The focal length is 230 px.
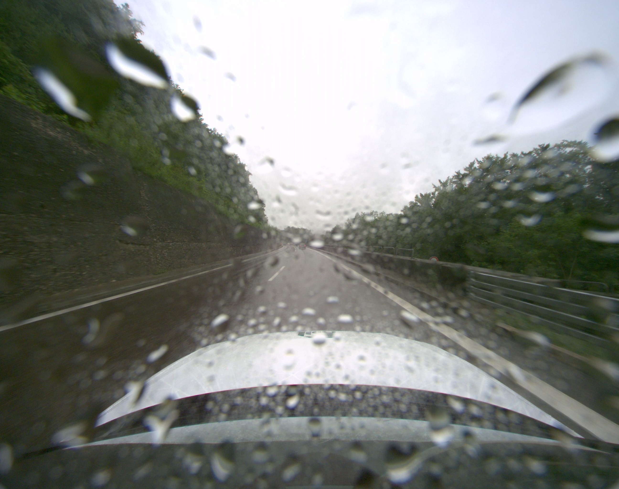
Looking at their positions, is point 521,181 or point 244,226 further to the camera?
point 244,226

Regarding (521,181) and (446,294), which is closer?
(446,294)

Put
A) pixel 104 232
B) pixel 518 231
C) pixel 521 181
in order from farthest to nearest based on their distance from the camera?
pixel 521 181
pixel 518 231
pixel 104 232

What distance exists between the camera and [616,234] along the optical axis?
1493 centimetres

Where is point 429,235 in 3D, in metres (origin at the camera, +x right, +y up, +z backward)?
(13.79, 0.89, -27.65)

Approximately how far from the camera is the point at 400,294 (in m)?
6.82

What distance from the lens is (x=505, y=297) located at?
14.9ft

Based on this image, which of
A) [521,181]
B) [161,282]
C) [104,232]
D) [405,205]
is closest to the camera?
[104,232]

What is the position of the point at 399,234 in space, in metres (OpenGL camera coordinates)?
(12.59, 1.29, -34.08)

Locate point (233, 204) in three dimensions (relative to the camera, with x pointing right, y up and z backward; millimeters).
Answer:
(-17229, 8138, -49966)

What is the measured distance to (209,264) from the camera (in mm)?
15645

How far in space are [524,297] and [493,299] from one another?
84 cm

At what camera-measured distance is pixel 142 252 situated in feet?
34.1

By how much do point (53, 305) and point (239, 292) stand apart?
4.39 m

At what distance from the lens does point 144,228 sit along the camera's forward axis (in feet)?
35.3

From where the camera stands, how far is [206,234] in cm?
1755

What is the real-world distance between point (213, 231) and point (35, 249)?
12.6 m

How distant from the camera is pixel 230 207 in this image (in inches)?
1798

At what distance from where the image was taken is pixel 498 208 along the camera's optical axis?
23198 millimetres

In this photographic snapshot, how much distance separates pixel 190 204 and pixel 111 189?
6862 millimetres

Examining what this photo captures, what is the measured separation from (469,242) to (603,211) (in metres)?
10.5

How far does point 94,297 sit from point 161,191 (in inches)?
318
